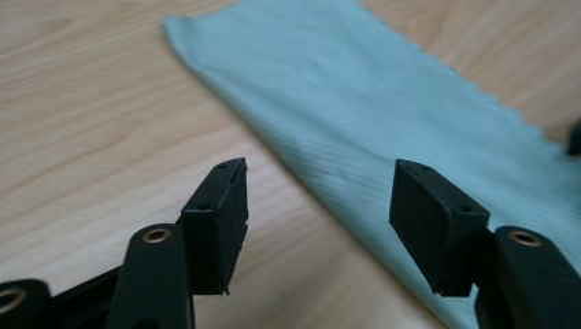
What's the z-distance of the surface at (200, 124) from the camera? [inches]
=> About 5.7 inches
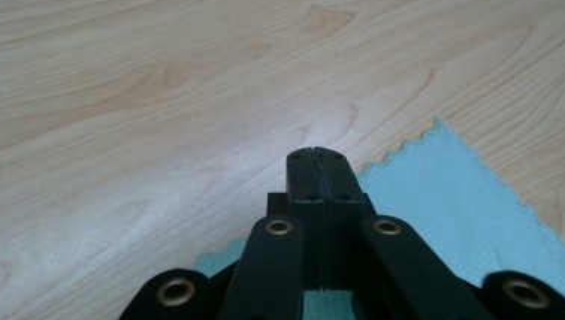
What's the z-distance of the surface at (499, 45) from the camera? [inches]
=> About 8.9 inches
